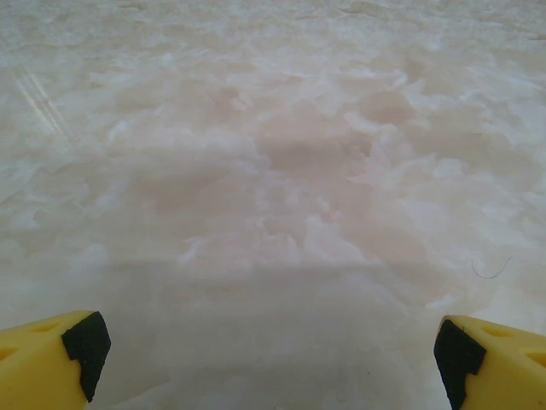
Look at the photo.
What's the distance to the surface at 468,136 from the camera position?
Close to 21.1 cm.
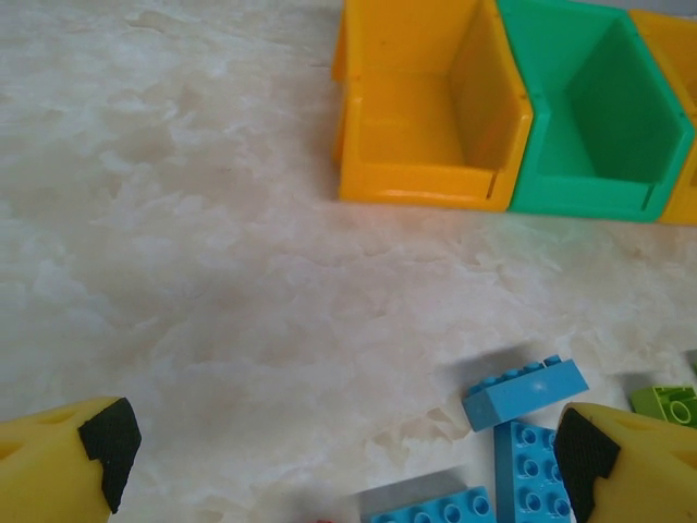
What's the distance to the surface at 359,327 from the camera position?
Close to 26.9 cm.
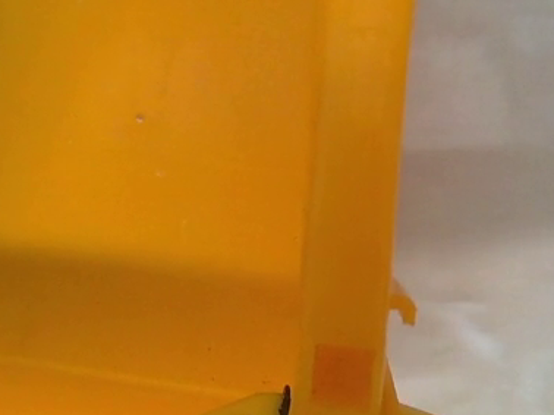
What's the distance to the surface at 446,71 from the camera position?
Close to 15.5 cm.
